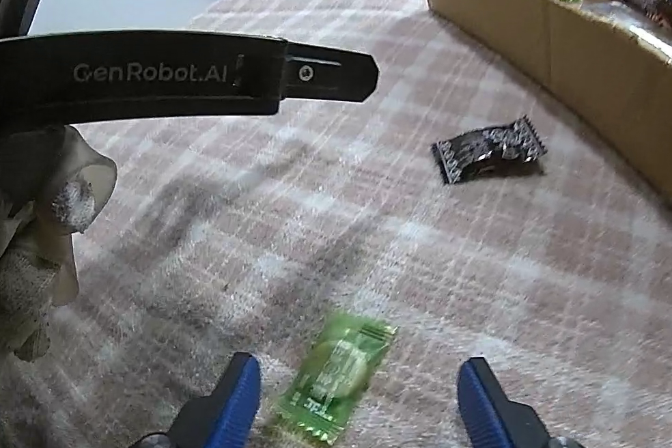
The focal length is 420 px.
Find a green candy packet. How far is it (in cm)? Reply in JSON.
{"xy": [330, 384], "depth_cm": 13.9}
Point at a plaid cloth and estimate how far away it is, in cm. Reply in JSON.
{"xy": [630, 362], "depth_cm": 12.3}
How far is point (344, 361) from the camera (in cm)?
14.4
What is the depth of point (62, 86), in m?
0.064
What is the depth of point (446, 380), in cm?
13.6
